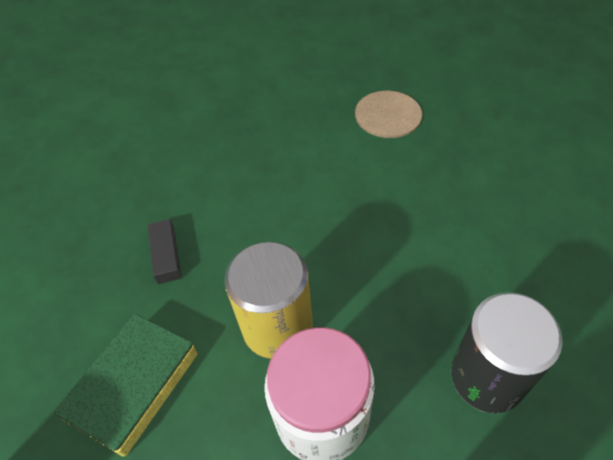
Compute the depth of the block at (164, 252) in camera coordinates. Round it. 0.59 metres.
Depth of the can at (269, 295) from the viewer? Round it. 0.45 metres.
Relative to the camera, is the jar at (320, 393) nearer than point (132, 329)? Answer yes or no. Yes.
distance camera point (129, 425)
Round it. 0.47 metres.
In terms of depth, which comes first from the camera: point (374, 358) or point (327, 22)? Point (374, 358).
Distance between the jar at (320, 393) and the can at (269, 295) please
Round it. 0.10 metres.
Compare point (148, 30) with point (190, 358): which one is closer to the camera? Point (190, 358).
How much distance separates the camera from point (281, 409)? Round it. 0.39 metres.
